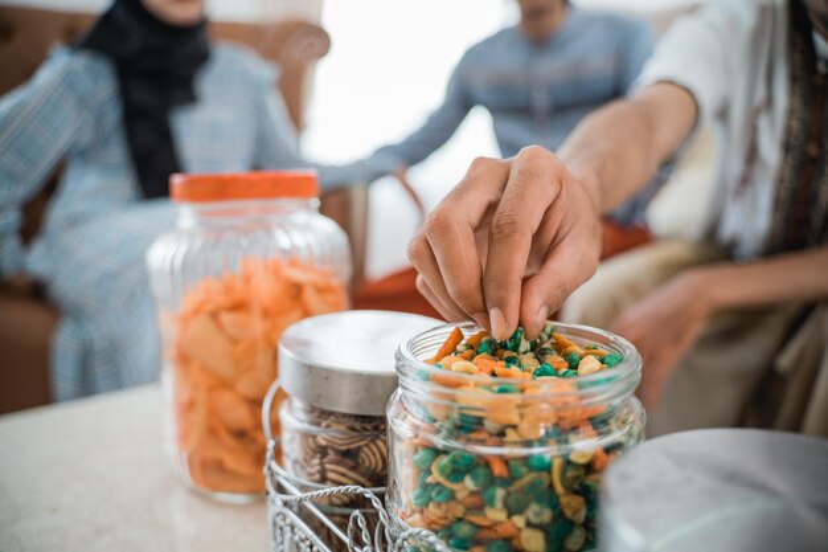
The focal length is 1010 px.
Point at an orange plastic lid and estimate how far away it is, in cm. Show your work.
Pixel: (244, 185)
Edges: (169, 188), (318, 183)
Span in pixels = sqrt((318 - 169)**2 + (188 - 183)**2) = 149 px
True span ~ 9.5 cm
Depth = focal length * true span / span in pixels = 1010 * 9.5 / 149 = 64.4 cm
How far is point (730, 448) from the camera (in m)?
0.418
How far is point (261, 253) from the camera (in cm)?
67.4
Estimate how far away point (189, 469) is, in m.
0.644
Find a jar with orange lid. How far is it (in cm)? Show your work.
Pixel: (237, 311)
Edges: (203, 489), (263, 174)
Span in pixels = sqrt((263 - 203)**2 + (489 - 174)**2) = 321 px
True span ~ 20.7 cm
Depth = focal length * true span / span in pixels = 1010 * 20.7 / 321 = 65.1 cm
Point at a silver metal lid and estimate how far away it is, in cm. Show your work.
Pixel: (345, 359)
Edges: (279, 380), (441, 322)
Span in pixels = sqrt((441 - 279)**2 + (380 - 322)**2) = 172 px
True span ~ 9.3 cm
Depth = focal length * true span / span in pixels = 1010 * 9.3 / 172 = 54.6 cm
